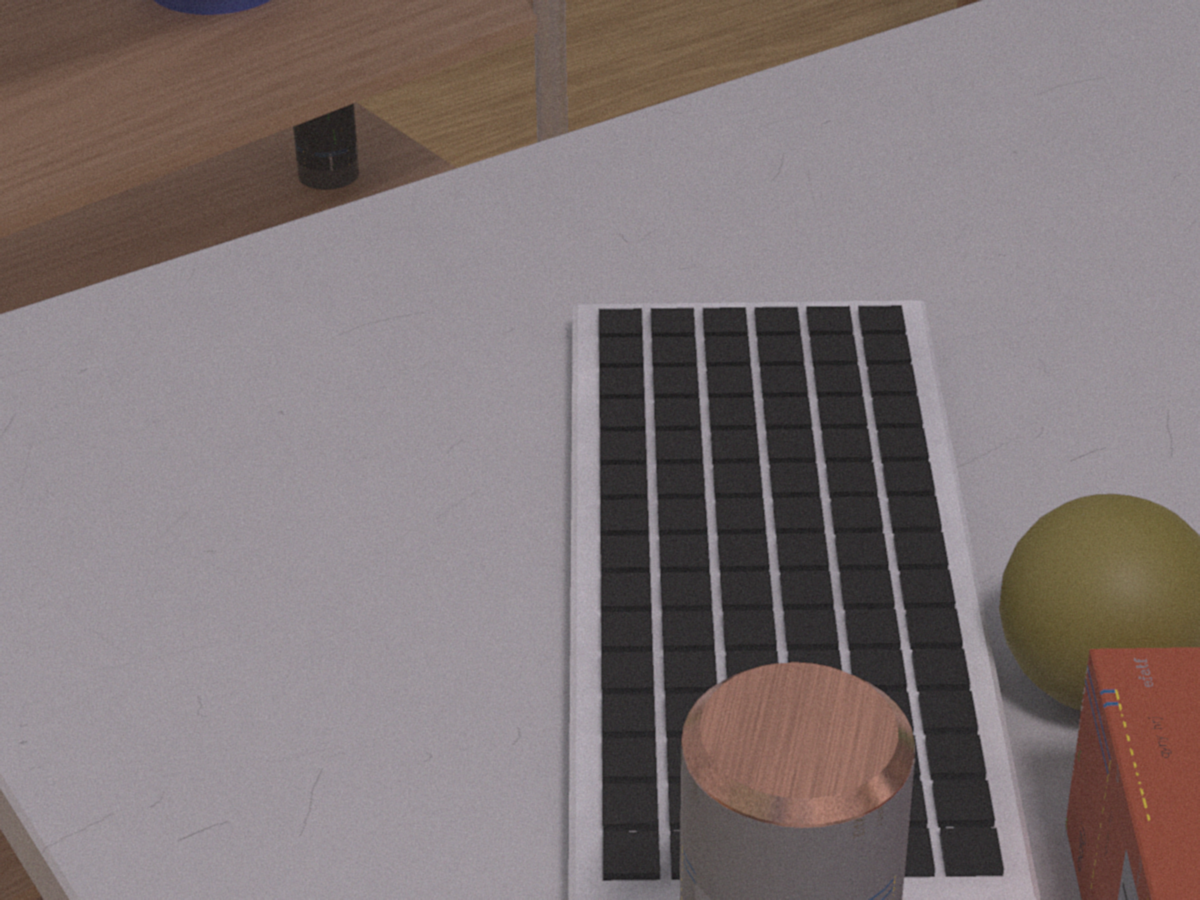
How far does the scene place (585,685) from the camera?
0.77m

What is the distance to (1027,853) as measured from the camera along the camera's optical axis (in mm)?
708

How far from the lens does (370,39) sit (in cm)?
157.9

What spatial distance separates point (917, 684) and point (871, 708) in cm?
18.3

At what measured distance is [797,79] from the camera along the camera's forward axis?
109.8 cm

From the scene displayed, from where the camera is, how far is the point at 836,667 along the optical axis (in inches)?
30.16

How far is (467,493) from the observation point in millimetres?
865

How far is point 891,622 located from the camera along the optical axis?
30.81 inches

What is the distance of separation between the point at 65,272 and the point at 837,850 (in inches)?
47.24

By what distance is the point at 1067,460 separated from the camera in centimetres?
87.6

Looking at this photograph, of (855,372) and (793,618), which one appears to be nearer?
(793,618)

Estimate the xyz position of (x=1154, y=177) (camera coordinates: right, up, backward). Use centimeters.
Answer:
(22.6, 11.1, -102.8)

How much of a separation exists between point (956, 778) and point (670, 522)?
14.2cm

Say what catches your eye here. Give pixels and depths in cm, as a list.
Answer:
- keyboard (769, 554): 81.5 cm

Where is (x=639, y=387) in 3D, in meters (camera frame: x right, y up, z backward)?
(0.014, 0.022, -0.885)

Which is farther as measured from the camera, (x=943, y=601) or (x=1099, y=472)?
(x=1099, y=472)

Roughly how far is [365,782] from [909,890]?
0.546ft

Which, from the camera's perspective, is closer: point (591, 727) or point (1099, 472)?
point (591, 727)
